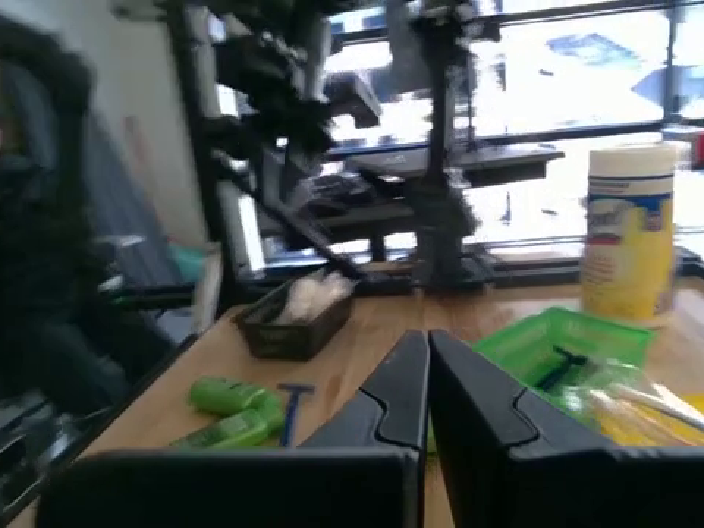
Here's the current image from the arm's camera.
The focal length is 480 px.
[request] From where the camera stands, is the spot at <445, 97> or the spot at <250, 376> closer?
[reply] spot at <250, 376>
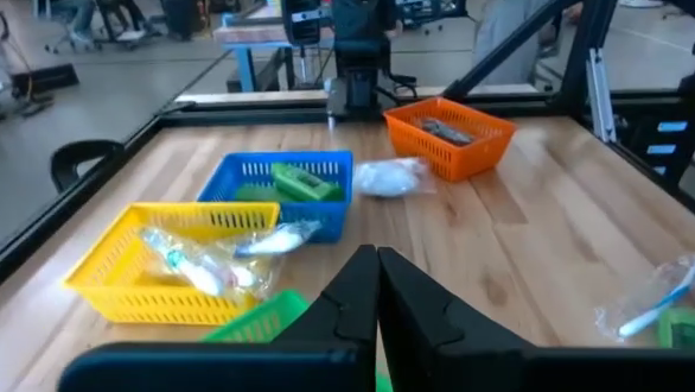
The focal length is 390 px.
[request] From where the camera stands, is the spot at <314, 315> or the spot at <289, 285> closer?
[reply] spot at <314, 315>
